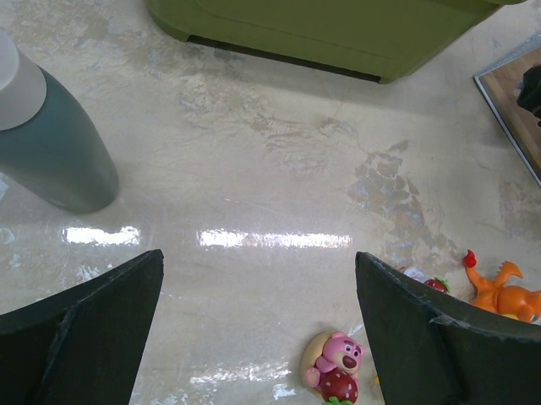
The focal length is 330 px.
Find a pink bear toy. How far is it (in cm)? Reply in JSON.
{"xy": [342, 353], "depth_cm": 28.9}
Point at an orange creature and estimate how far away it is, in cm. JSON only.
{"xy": [511, 301], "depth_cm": 34.5}
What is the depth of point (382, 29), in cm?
31.3
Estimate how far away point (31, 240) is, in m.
0.272
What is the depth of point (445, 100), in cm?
44.7
